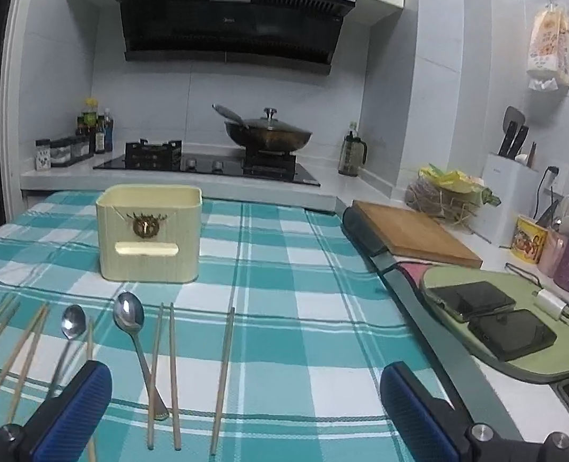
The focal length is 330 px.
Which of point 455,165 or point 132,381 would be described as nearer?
point 132,381

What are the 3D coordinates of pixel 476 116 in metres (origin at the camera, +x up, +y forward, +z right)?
(0.387, 0.890, 0.634)

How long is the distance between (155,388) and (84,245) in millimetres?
400

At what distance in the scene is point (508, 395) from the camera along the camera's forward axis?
9.97 inches

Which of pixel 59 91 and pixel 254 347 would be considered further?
pixel 59 91

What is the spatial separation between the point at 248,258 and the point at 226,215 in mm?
247

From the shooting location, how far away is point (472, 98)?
900mm

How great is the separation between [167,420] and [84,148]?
1.218m

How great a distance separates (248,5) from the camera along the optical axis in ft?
3.468

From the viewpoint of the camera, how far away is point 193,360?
338 millimetres

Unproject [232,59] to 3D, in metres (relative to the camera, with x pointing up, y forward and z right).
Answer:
(0.758, 1.282, -0.205)

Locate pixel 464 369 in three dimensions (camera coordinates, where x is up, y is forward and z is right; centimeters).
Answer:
(-15.5, 32.0, 22.0)

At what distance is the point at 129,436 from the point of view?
223 millimetres

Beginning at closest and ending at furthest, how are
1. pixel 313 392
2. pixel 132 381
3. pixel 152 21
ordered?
1. pixel 132 381
2. pixel 313 392
3. pixel 152 21

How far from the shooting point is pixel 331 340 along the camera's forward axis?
415mm

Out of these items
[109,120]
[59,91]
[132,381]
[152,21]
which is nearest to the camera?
[132,381]

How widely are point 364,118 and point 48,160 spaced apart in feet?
4.235

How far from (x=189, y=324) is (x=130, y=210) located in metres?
0.184

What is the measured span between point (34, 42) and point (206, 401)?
47.51 inches

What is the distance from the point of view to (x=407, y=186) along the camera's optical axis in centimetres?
107.5

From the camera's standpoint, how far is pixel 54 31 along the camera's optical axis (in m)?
0.824

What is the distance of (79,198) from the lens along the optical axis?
0.812 metres
